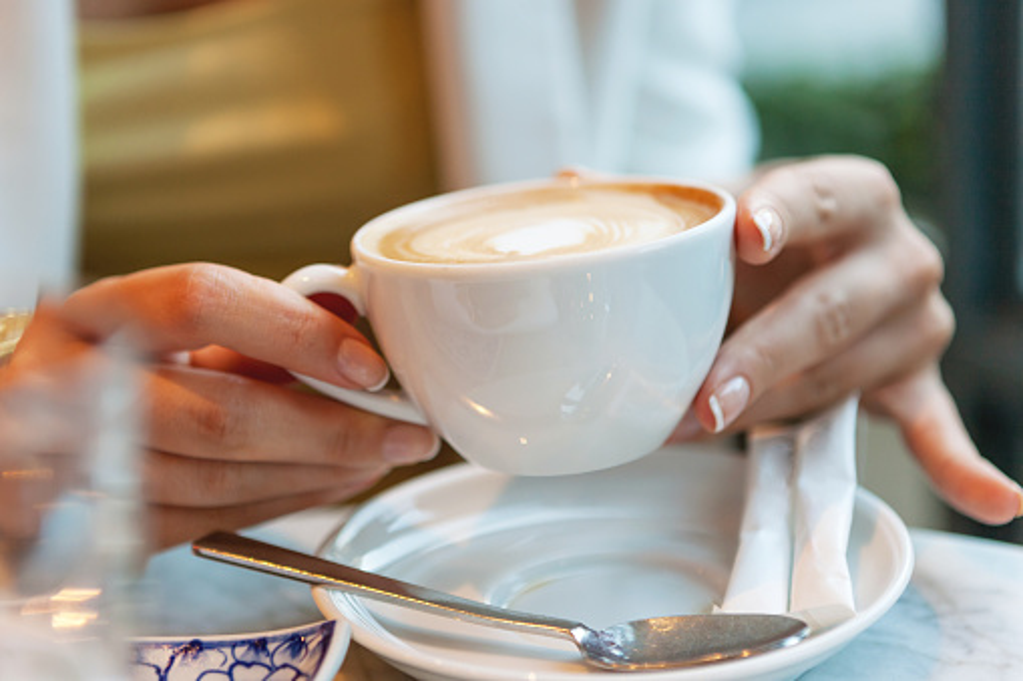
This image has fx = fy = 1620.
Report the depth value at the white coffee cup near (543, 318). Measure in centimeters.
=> I'd say 36.0 cm.
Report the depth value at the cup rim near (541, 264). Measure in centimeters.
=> I'd say 35.6 cm.
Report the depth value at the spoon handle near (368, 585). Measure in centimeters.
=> I'd say 38.1 cm.
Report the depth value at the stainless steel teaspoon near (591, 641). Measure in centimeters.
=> I'd say 35.6 cm.
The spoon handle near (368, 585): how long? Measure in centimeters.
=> Maybe 9.2 cm.
